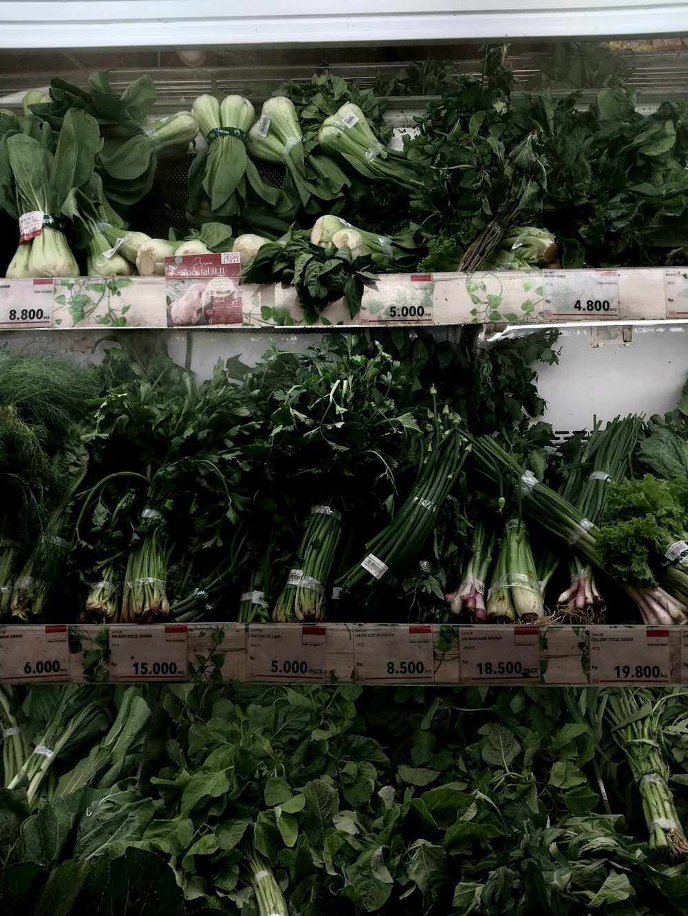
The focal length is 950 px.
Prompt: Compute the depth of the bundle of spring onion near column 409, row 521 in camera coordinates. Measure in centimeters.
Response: 113.8 centimeters

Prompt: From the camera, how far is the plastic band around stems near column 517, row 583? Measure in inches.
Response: 45.9 inches

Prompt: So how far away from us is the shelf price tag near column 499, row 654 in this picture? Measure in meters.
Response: 1.064 meters

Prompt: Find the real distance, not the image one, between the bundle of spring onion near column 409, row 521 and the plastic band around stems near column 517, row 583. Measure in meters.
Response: 0.158 meters

